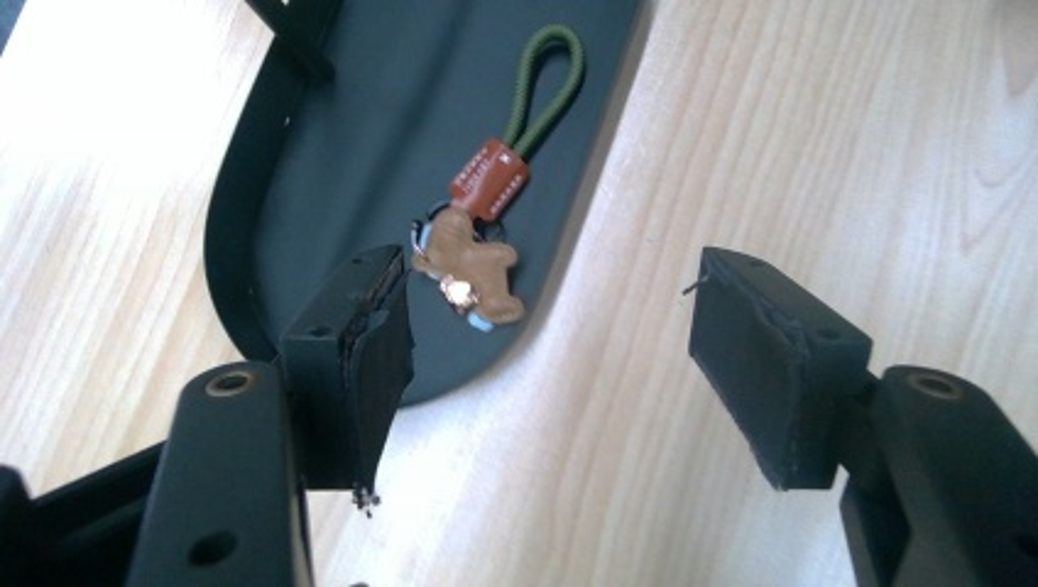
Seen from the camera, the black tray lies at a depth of 26.3 centimetres.
